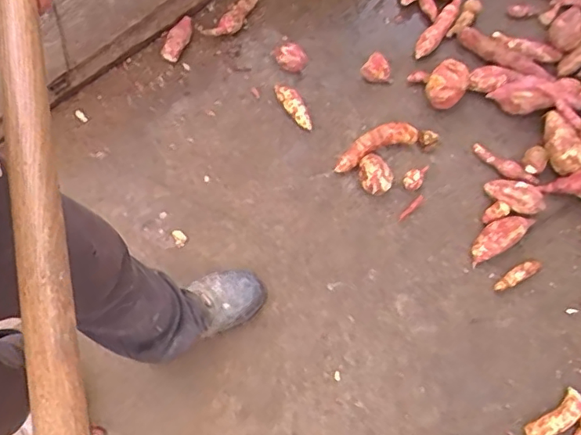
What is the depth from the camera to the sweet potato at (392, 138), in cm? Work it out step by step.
Opposite edges: (333, 168), (438, 135)
Real size across the line of sight ≈ 24.1 cm
Size in pixels = √((438 − 333)² + (168 − 135)²) = 110 px
Focal length ≈ 560 px
Depth = focal length × real size ÷ size in pixels = 560 × 24.1 ÷ 110 = 122.7 cm
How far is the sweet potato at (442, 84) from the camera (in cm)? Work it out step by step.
Opposite edges: (417, 71), (452, 107)
Real size across the line of sight ≈ 10.8 cm
Size in pixels = √((452 − 417)² + (107 − 71)²) = 50 px
Depth = focal length × real size ÷ size in pixels = 560 × 10.8 ÷ 50 = 121.0 cm
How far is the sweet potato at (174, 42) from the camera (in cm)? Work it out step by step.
Opposite edges: (190, 17), (164, 59)
Real size across the line of sight ≈ 11.8 cm
Size in pixels = √((190 − 164)² + (59 − 17)²) = 49 px
Depth = focal length × real size ÷ size in pixels = 560 × 11.8 ÷ 49 = 134.9 cm
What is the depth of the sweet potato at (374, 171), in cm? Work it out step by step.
Opposite edges: (373, 153), (373, 195)
Real size across the line of sight ≈ 9.2 cm
Size in pixels = 195 − 153 = 42 px
Depth = focal length × real size ÷ size in pixels = 560 × 9.2 ÷ 42 = 122.7 cm
